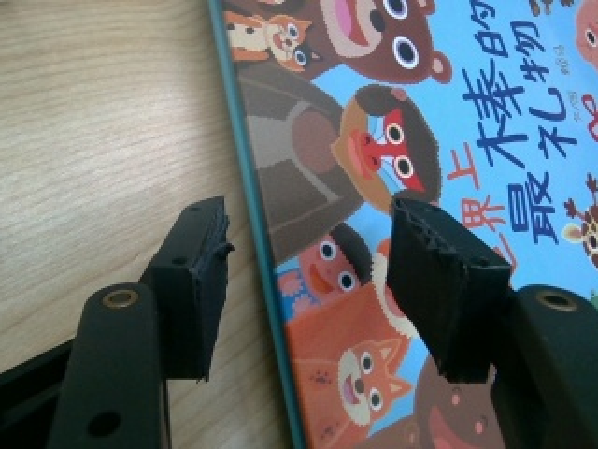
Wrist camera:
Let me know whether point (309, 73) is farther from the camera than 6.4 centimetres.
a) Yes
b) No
a) Yes
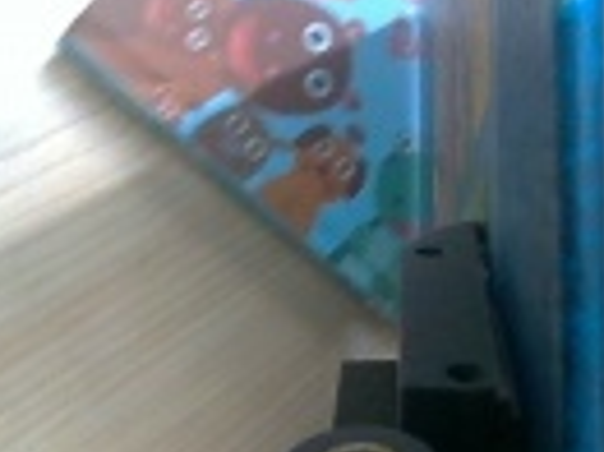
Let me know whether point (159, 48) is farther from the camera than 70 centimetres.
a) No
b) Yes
a) No
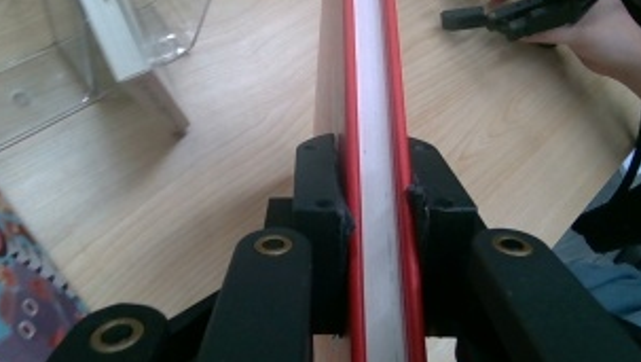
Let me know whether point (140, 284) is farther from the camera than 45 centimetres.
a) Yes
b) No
b) No
